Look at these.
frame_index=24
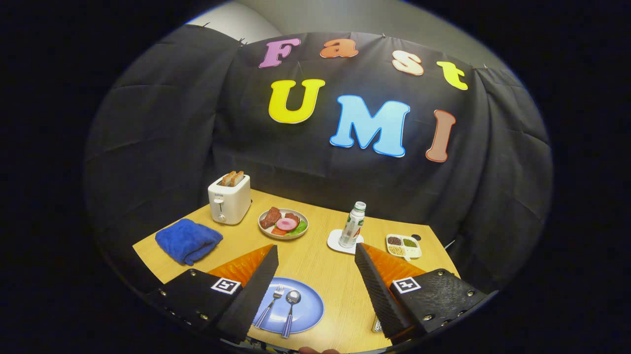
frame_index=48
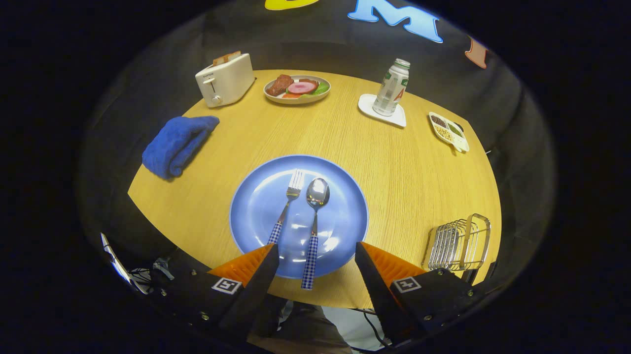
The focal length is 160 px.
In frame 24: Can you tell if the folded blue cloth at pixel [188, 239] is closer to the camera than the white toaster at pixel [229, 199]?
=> Yep
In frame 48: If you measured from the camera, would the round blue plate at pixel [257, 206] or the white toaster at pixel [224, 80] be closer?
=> The round blue plate
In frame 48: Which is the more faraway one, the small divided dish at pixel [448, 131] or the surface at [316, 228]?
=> The small divided dish at pixel [448, 131]
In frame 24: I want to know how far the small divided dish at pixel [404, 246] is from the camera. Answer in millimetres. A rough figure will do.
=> 552 mm
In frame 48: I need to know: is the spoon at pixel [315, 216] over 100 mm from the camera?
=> Yep
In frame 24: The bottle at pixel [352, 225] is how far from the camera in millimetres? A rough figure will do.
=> 515 mm
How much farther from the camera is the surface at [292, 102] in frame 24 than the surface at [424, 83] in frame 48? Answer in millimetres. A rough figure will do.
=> 302 mm
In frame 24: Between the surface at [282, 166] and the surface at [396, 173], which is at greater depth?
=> The surface at [282, 166]
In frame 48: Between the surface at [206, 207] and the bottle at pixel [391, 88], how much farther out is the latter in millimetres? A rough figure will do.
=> 53 mm
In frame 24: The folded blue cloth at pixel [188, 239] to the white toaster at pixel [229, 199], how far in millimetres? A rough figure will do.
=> 241 mm
